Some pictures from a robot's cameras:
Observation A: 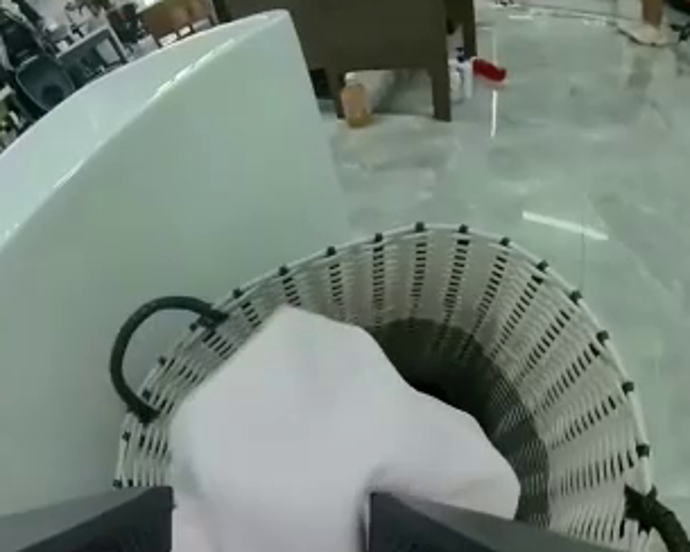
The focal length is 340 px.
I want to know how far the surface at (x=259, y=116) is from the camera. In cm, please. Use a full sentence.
The z-distance from the camera to the surface at (x=259, y=116) is 39.3 cm.
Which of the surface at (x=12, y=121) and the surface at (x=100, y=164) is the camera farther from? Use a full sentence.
As for the surface at (x=12, y=121) and the surface at (x=100, y=164), the farther away is the surface at (x=12, y=121).
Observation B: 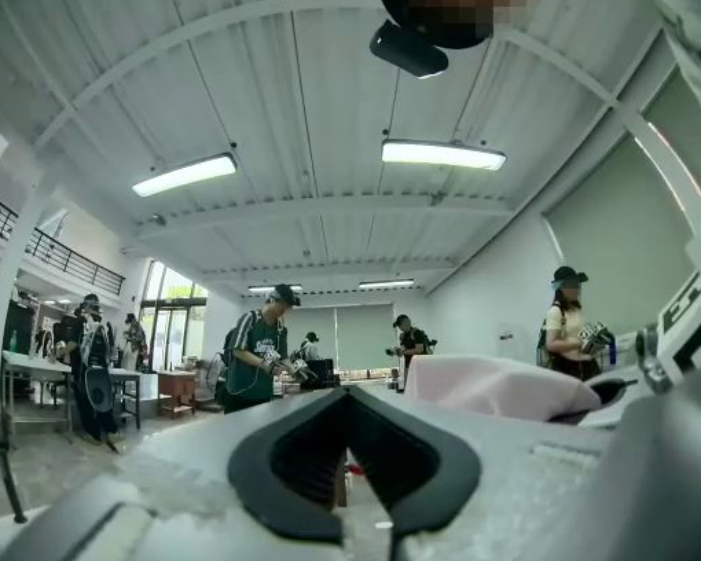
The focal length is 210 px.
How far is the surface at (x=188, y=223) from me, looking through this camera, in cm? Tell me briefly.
The camera depth at the surface at (x=188, y=223) is 214.5 cm.
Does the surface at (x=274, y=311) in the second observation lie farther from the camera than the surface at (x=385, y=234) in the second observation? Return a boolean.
false
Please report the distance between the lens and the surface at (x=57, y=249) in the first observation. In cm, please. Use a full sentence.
Judging by eye, the surface at (x=57, y=249) in the first observation is 19.6 cm from the camera.
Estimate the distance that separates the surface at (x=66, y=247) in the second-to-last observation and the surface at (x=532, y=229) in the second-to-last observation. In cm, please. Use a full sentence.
The distance from the surface at (x=66, y=247) in the second-to-last observation to the surface at (x=532, y=229) in the second-to-last observation is 92.8 cm.
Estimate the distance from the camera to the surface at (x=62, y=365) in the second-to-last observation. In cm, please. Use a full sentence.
Measured from the camera, the surface at (x=62, y=365) in the second-to-last observation is 20.6 cm away.
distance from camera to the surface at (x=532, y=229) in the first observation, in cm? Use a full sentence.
The depth of the surface at (x=532, y=229) in the first observation is 83.7 cm.
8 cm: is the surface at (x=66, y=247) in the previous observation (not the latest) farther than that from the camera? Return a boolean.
true
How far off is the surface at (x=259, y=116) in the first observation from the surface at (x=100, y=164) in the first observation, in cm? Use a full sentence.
A string stretched from the surface at (x=100, y=164) in the first observation to the surface at (x=259, y=116) in the first observation would measure 21.9 cm.
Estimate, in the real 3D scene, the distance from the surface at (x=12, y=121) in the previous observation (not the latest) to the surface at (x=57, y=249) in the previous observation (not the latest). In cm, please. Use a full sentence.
A string stretched from the surface at (x=12, y=121) in the previous observation (not the latest) to the surface at (x=57, y=249) in the previous observation (not the latest) would measure 305.9 cm.
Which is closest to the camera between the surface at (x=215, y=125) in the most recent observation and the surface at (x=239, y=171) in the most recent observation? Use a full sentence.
Looking at the surface at (x=215, y=125) in the most recent observation and the surface at (x=239, y=171) in the most recent observation, the camera sits closer to the surface at (x=215, y=125) in the most recent observation.
